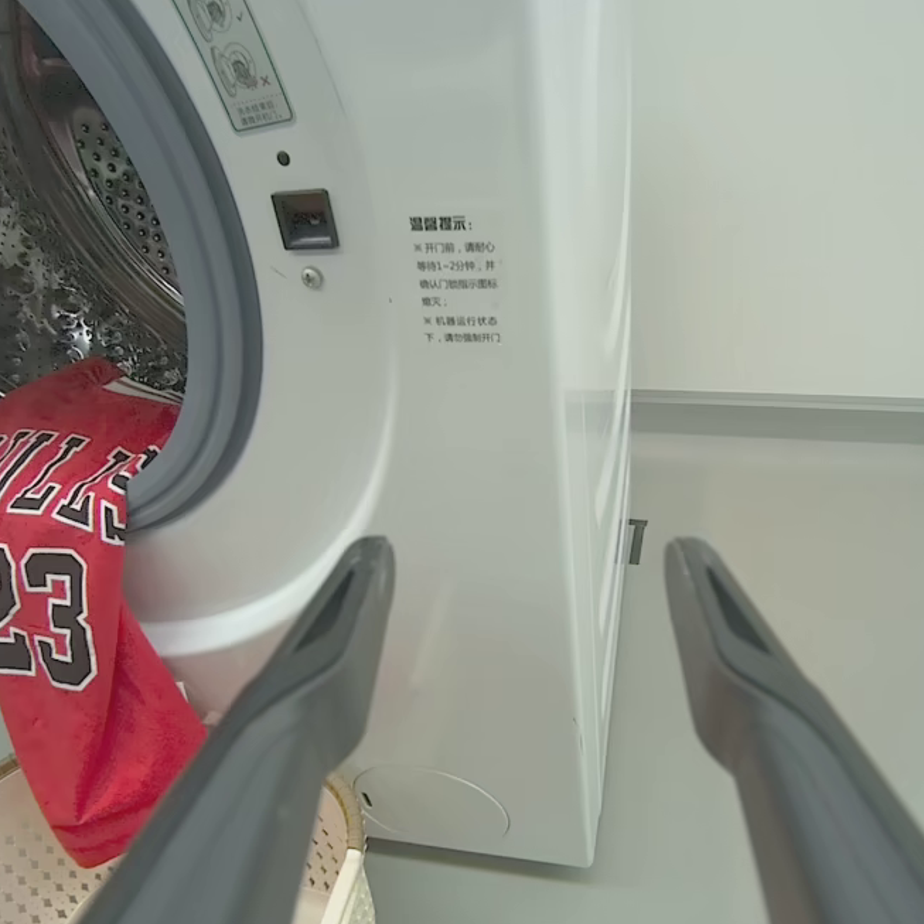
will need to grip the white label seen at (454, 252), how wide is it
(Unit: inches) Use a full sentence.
The white label seen at (454, 252) is approximately 1.3 in in width.

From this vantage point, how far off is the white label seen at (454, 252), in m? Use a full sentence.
In camera coordinates, the white label seen at (454, 252) has a depth of 0.238 m.

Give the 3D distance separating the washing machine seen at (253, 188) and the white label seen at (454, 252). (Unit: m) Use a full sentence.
The real-world distance between the washing machine seen at (253, 188) and the white label seen at (454, 252) is approximately 0.085 m.

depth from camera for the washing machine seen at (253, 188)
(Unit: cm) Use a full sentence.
The washing machine seen at (253, 188) sits 25.6 cm from the camera.

